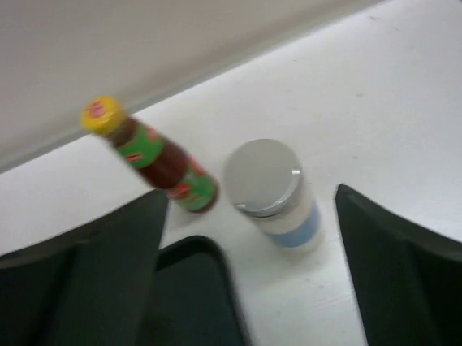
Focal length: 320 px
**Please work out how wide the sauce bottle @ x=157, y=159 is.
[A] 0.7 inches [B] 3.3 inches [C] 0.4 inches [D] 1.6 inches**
D

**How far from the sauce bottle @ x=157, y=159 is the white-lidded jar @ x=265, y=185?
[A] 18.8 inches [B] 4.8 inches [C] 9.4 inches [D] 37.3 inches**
B

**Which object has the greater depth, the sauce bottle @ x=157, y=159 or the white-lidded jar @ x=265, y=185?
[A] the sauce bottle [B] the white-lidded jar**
A

